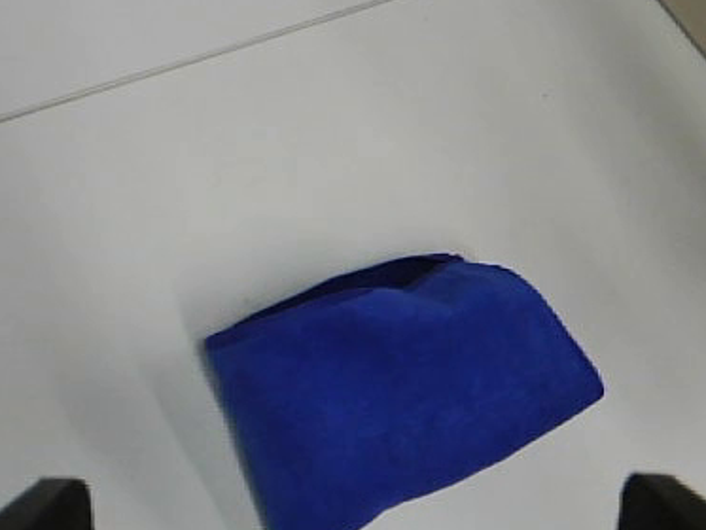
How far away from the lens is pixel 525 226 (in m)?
0.522

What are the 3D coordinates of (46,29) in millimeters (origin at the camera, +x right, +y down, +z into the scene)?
(-147, -113, 456)

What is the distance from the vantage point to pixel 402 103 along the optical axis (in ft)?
1.702

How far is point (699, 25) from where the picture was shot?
1.972 feet

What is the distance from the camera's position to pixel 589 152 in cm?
55.6

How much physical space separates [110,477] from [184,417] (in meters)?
0.041

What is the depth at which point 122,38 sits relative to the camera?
0.469m

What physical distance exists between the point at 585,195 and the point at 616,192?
2.2 centimetres

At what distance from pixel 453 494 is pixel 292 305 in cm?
12.1

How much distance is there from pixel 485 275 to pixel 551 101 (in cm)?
16.3

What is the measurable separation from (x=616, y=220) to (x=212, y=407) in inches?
10.43

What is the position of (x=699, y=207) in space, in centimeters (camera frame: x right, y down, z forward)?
(21.1, -3.5, 57.2)

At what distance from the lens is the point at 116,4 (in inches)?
18.68

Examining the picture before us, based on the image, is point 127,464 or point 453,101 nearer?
point 127,464

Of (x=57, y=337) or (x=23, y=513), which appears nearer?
(x=23, y=513)

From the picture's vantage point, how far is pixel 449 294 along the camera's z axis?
0.425 meters

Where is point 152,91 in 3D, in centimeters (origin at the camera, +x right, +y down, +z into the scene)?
(-9.9, -8.5, 46.6)

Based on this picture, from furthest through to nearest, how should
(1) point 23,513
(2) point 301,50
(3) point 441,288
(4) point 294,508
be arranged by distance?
(2) point 301,50
(3) point 441,288
(4) point 294,508
(1) point 23,513

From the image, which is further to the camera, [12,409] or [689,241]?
[689,241]

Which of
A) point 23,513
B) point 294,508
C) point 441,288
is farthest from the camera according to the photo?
point 441,288

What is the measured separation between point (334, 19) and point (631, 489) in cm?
43.8

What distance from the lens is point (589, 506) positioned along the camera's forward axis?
18.81 inches

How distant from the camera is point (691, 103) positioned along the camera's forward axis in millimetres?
599
